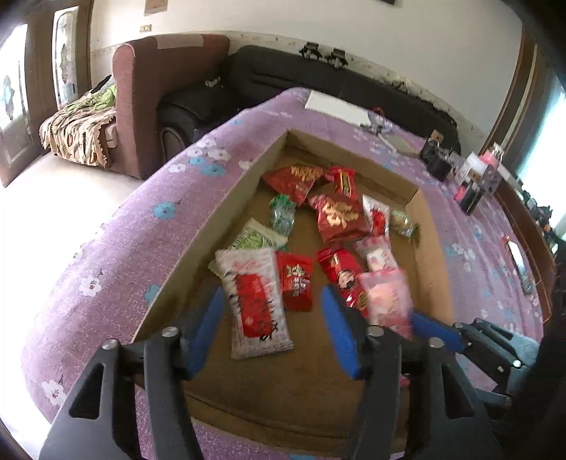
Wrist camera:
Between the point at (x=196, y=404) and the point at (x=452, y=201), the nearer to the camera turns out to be the point at (x=196, y=404).
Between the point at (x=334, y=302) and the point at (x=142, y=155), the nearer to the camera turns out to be the point at (x=334, y=302).
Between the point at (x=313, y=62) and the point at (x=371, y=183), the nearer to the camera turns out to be the point at (x=371, y=183).
